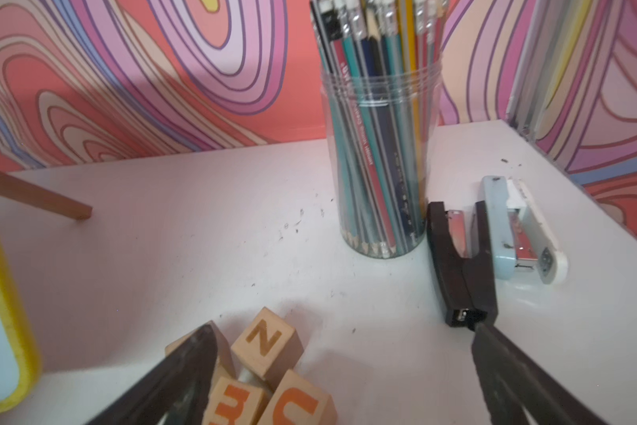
Which way should the end effector shift to line up with the letter block at column 266, row 348, left or right?
Left
Robot self-check: advance 7 centimetres in gripper direction; still short of the letter block at column 266, row 348? (Y/N)
N
